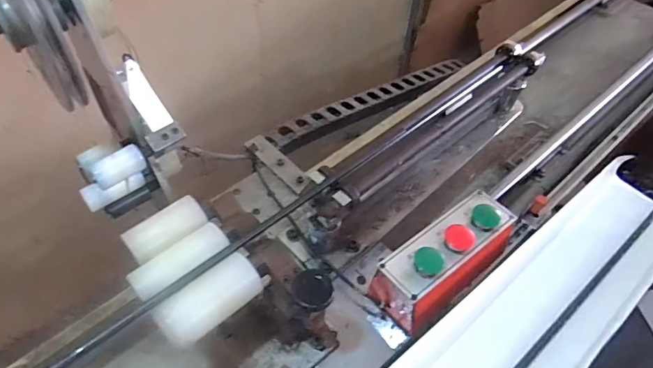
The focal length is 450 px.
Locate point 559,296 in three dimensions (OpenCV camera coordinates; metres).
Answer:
(0.346, 0.168, 0.709)

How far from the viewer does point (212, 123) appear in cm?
136.8

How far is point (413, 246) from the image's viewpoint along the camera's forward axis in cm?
64.9

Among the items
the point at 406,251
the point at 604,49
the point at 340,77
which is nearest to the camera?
the point at 406,251

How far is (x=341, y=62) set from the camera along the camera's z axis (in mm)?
1640

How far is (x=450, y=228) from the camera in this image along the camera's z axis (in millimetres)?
667

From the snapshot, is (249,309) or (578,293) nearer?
(249,309)

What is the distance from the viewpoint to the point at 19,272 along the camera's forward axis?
1164mm

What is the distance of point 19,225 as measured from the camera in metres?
1.12

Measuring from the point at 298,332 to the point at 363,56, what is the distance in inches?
50.19

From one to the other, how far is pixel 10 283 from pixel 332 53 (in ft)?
3.99

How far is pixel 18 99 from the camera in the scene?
1.02 metres

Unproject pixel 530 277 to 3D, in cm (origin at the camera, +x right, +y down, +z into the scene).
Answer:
(31.1, 14.3, 72.1)

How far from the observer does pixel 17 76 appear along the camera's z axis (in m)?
0.99

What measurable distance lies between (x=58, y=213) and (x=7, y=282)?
0.23m

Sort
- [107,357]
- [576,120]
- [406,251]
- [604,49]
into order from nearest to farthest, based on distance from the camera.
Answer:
1. [406,251]
2. [107,357]
3. [576,120]
4. [604,49]

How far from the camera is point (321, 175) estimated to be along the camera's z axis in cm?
65.5

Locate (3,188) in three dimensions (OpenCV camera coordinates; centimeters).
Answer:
(-81.0, 1.1, 106.9)

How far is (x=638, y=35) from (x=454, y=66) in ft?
1.73

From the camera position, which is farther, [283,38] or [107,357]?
[283,38]

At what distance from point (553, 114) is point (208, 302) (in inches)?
39.26

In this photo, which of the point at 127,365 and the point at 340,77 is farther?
the point at 340,77

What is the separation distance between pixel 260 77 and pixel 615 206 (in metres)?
0.99
